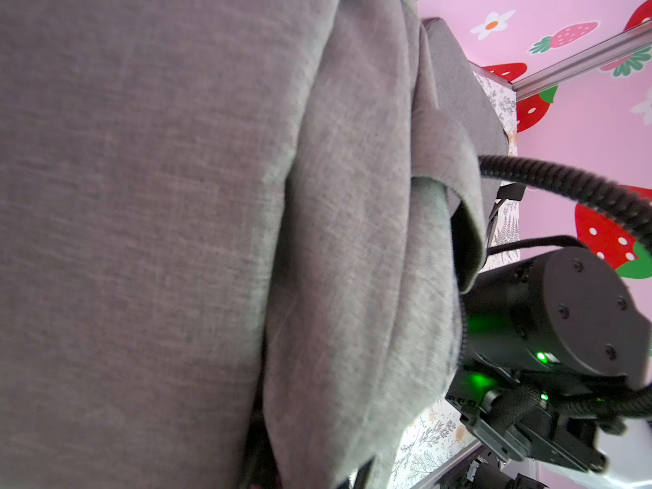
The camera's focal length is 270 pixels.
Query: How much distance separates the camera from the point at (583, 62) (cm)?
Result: 62.6 centimeters
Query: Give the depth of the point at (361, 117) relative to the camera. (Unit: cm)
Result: 6.6 centimeters
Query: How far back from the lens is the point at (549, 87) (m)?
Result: 0.677 meters
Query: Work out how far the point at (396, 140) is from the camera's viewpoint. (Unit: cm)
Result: 7.1 centimeters
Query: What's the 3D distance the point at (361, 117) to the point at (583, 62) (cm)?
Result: 83.6 centimeters
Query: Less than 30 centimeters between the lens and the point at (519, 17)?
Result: nope
